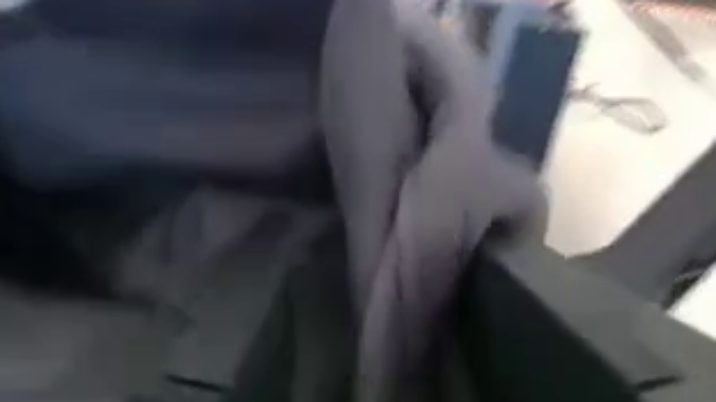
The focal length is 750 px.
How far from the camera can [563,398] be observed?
7.4 cm

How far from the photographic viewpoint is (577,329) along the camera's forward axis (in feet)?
0.240

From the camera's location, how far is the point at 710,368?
6.7 centimetres

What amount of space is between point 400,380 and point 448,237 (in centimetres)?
1.9

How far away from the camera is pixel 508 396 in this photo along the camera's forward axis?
0.088 m

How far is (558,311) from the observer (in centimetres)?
7.7

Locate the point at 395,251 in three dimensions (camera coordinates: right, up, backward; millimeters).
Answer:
(4, -6, -93)

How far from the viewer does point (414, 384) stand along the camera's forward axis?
9.8 cm

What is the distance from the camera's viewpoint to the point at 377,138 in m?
0.099

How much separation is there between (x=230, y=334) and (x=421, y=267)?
0.032m

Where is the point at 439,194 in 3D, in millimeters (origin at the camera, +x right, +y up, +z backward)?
(10, 1, -96)

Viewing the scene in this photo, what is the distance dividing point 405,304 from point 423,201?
0.042 feet

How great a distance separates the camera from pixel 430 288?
0.317 ft

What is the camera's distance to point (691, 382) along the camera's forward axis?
6.5 centimetres

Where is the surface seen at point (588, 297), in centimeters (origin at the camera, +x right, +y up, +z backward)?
(2.4, -1.0, -8.1)
